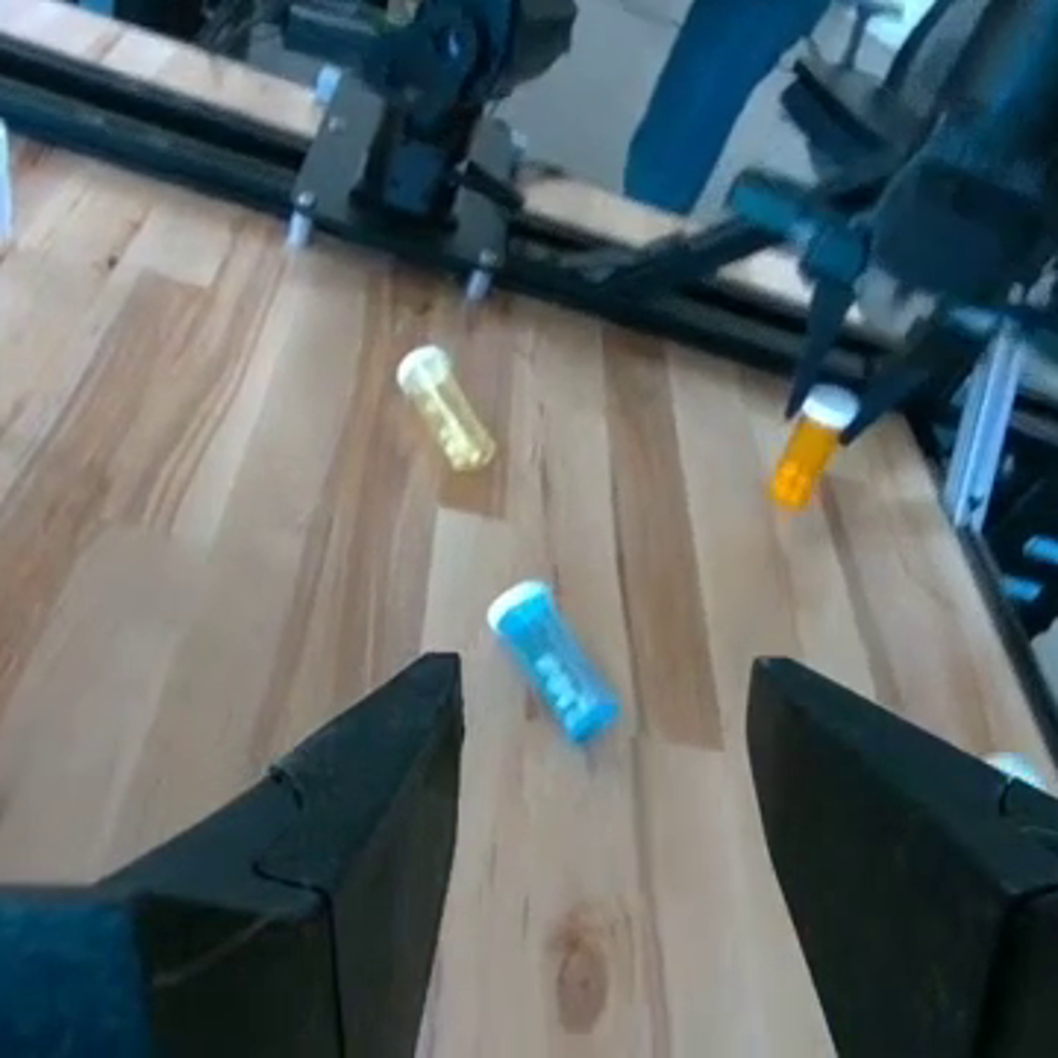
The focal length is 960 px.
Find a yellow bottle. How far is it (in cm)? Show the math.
Pixel: (427, 380)
Opposite edges: (414, 354), (484, 463)
Size in the image = √((484 − 414)² + (463 − 354)²) = 130 px
Physical size ≈ 6.5 cm
Depth = focal length × physical size ÷ size in the image = 960 × 6.5 ÷ 130 = 48.0 cm
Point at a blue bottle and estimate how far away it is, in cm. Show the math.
Pixel: (524, 618)
Opposite edges: (508, 589), (603, 728)
Size in the image = √((603 − 508)² + (728 − 589)²) = 168 px
Physical size ≈ 6.6 cm
Depth = focal length × physical size ÷ size in the image = 960 × 6.6 ÷ 168 = 37.7 cm
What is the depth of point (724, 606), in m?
0.458
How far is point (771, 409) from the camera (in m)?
0.602
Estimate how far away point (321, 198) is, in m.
0.541
